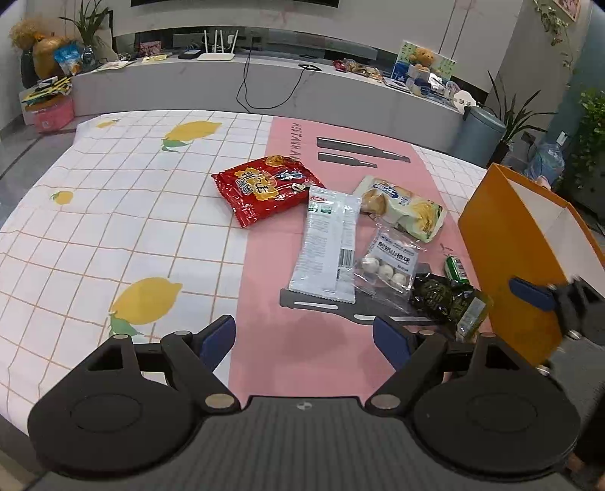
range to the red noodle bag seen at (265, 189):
31.4 centimeters
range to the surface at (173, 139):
40.1 centimeters
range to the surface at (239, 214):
29.3 centimeters
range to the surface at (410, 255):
29.0 centimeters
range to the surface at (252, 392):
19.4 centimeters
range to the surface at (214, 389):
6.3 centimeters
